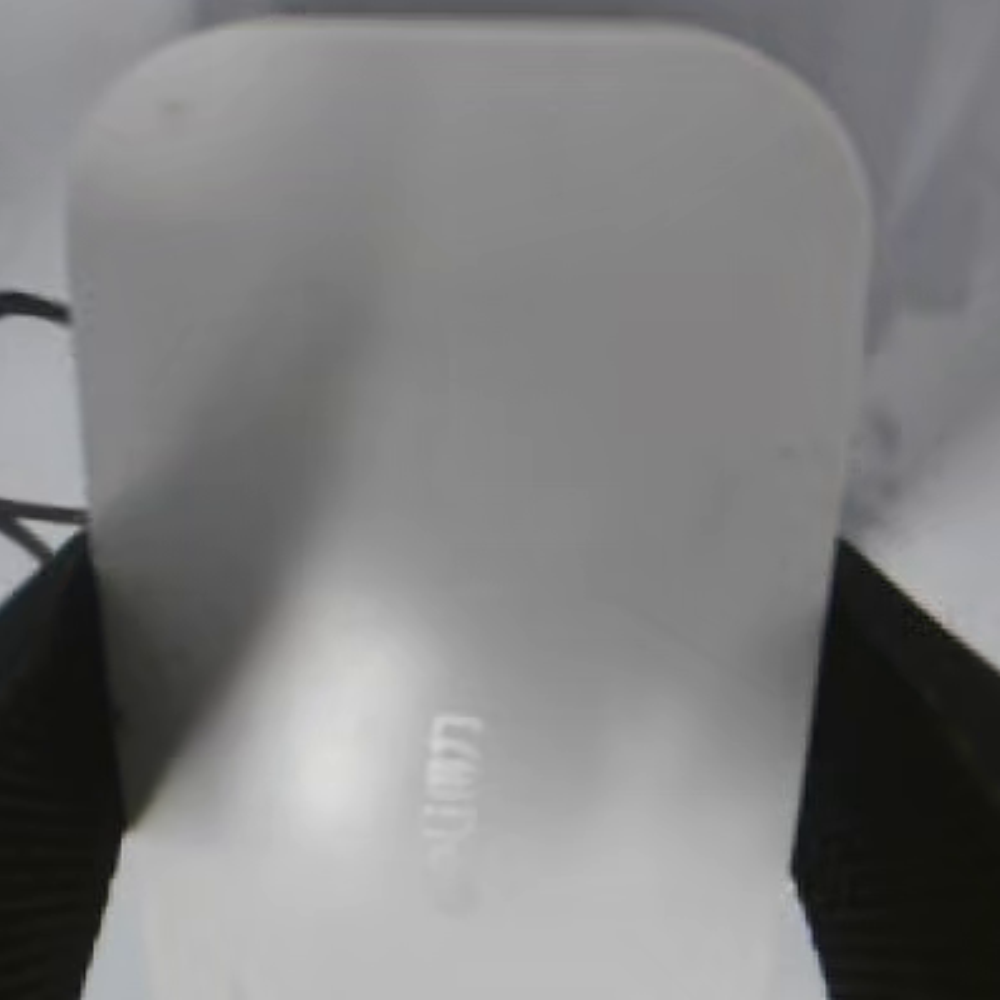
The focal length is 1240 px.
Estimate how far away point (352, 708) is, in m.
0.107
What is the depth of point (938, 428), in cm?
13.9
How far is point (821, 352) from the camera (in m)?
0.097
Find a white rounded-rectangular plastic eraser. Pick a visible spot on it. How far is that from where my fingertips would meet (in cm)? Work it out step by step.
Where the fingertips would meet: pixel (450, 607), depth ≈ 12.1 cm
White rounded-rectangular plastic eraser: pixel (470, 316), depth ≈ 9.8 cm
Forward = object depth − fingertip depth = 9.8 − 12.1 = -2.3 cm
Right of the fingertips ≈ 0.2 cm
Down from the fingertips ≈ -2.8 cm
Distance = √(forward² + right² + down²) = √((-2.3)² + 0.2² + (-2.8)²) = 3.6 cm
